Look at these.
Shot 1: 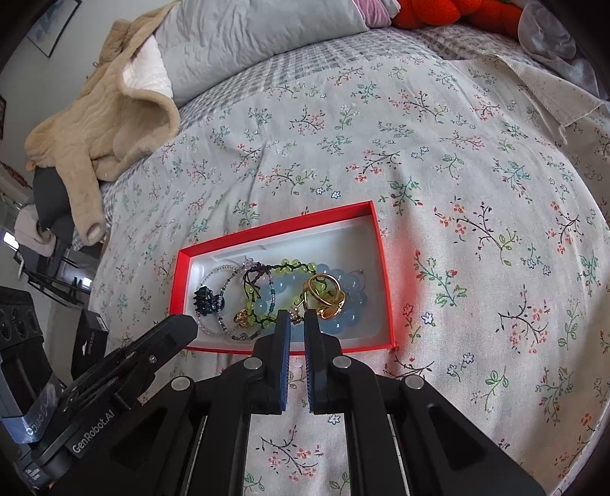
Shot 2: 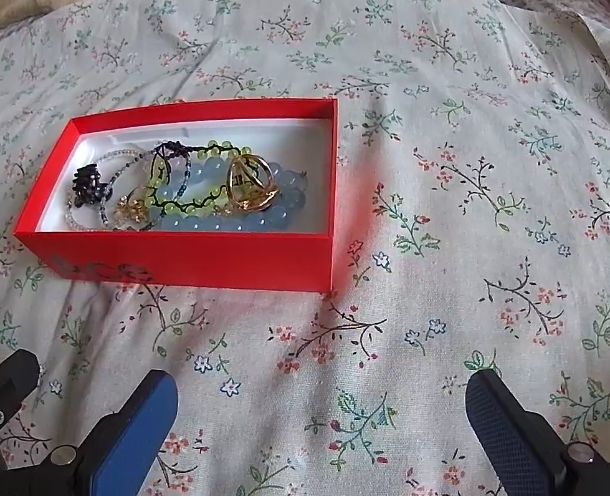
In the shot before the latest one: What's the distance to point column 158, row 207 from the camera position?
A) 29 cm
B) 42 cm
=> B
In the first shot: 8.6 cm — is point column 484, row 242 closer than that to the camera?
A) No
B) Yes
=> A
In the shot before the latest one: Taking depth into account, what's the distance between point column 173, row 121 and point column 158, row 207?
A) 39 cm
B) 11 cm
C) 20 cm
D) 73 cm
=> C
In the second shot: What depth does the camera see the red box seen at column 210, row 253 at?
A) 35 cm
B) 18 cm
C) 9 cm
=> B
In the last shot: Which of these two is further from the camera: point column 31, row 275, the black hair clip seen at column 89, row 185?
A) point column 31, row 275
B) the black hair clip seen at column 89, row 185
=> A
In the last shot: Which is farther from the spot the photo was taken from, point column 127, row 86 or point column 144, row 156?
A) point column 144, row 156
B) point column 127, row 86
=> B
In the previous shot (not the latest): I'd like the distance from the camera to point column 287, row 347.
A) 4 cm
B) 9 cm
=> B
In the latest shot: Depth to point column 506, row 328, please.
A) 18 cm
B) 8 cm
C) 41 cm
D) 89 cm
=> A
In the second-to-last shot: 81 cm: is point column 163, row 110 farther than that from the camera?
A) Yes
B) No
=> B
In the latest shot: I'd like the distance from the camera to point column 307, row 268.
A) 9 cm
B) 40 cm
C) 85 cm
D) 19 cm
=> D
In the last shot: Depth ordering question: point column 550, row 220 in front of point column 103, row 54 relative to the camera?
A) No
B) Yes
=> B
